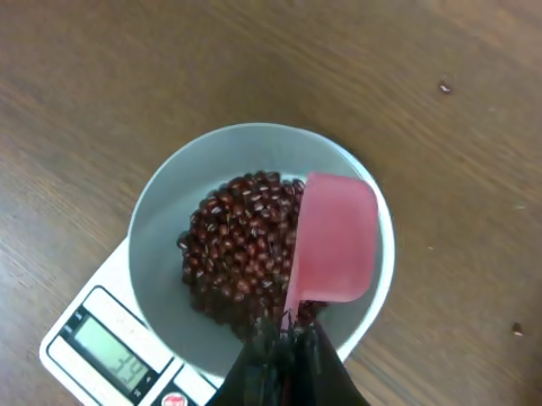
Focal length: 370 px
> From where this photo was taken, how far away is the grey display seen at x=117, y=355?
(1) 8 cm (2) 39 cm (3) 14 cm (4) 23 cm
4
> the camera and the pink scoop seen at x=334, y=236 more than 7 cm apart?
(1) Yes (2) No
1
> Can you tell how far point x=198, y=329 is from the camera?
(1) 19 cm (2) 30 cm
1
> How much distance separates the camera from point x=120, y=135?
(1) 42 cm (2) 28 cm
2
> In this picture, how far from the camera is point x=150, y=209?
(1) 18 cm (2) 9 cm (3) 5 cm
1
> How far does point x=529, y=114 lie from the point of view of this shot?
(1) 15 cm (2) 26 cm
2
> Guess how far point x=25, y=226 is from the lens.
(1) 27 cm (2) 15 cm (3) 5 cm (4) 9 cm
1
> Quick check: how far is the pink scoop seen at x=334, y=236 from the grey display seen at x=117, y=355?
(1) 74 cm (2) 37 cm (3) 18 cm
3
